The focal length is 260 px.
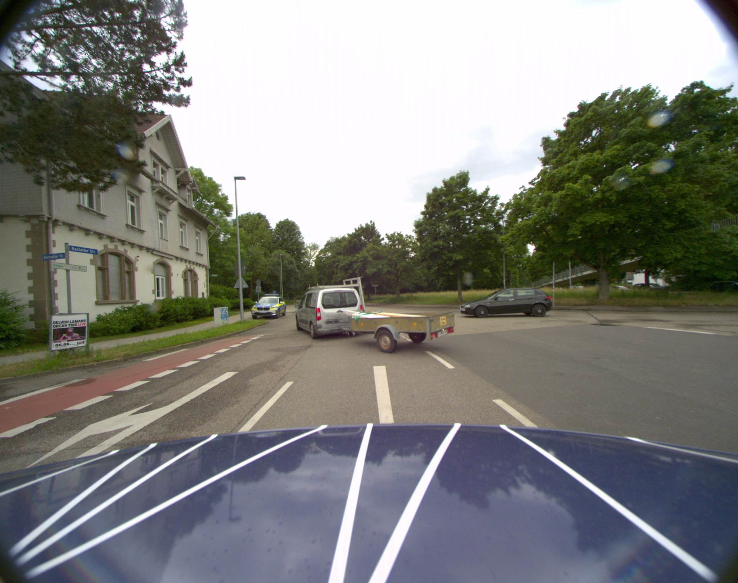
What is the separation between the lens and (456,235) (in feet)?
72.2

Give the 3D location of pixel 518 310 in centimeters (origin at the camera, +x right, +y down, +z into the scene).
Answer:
(708, 77, 1242)

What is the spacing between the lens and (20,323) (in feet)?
27.5

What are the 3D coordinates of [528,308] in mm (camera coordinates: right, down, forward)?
(7496, 673, 12262)

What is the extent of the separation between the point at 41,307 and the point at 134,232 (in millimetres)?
6548

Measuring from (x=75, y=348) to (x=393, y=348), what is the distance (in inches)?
324

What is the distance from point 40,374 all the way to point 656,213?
2472 cm

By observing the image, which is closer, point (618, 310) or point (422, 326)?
point (422, 326)

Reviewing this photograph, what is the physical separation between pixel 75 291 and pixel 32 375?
24.3ft

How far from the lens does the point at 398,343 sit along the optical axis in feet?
19.7

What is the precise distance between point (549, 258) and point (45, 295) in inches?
1162

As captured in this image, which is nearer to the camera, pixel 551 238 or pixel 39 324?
pixel 39 324

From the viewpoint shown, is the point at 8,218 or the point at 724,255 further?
the point at 724,255

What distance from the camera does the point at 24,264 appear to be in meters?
9.60

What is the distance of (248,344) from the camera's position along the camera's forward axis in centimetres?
913

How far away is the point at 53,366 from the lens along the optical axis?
245 inches

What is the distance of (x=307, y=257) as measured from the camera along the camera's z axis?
2794 inches

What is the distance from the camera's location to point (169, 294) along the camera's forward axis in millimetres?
18583

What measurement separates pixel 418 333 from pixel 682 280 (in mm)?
66267

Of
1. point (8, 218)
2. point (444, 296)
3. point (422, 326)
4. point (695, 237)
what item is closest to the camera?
point (422, 326)

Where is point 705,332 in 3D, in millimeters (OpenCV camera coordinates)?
(10141, 1153, 7844)

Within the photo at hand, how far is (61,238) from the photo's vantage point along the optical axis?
1050 centimetres

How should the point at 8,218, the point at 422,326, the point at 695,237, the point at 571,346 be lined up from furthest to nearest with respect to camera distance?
the point at 695,237
the point at 8,218
the point at 571,346
the point at 422,326
